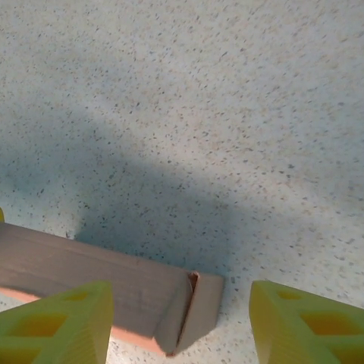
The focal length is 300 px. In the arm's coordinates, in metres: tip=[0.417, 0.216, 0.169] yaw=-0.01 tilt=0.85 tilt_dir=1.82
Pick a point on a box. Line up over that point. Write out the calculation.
Box: pixel (83, 265)
Spot straight below the gripper: (236, 293)
Gap right in the image ≈ -0.063 m
Gap up in the image ≈ 0.013 m
Image right, in the arm's axes = (cos(yaw), sin(yaw)) = (cos(-0.01), sin(-0.01)) = (1.000, -0.010)
Image up, in the arm's axes = (-sin(yaw), cos(yaw)) = (0.010, 1.000)
Move = gap right × image right + gap up × image up = -0.063 × (1.000, -0.010) + 0.013 × (0.010, 1.000) = (-0.063, 0.014) m
New position = tip + move = (0.417, 0.216) + (-0.063, 0.014) = (0.354, 0.230) m
Length of the move = √((-0.063)² + 0.014²) = 0.065 m
Lined up already (within 0.02 m)? 0.065 ≥ 0.02, so no
